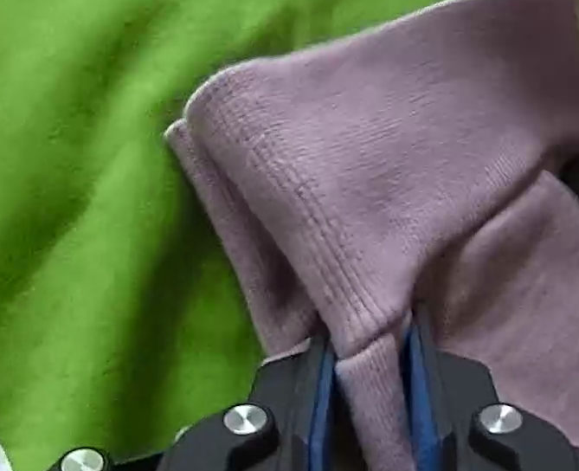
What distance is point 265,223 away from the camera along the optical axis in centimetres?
10.9

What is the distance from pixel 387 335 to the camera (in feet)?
0.332

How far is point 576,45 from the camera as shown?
154 mm

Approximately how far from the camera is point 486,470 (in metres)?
0.069

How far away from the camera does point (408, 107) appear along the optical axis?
0.418ft

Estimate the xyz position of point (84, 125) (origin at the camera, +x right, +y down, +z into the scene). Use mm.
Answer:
(-47, -24, 114)

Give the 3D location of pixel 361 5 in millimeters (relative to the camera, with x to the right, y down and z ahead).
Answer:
(21, -73, 158)

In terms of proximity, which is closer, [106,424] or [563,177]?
[106,424]

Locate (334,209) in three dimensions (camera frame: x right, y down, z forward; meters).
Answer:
(0.009, -0.005, 0.108)

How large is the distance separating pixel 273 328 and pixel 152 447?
0.037 metres

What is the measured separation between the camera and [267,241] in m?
0.115

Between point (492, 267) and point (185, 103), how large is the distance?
87mm

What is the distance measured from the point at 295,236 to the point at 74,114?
0.058 metres

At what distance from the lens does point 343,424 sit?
0.104 metres

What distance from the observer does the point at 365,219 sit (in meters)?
0.111

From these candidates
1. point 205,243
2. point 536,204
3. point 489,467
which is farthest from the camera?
point 536,204

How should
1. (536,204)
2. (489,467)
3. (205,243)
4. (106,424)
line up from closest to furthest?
(489,467) → (106,424) → (205,243) → (536,204)

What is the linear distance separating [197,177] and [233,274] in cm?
2.3

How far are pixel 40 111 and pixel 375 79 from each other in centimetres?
8.0

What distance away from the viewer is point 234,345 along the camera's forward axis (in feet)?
0.385

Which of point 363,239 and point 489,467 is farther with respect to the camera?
point 363,239

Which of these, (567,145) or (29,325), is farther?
(567,145)
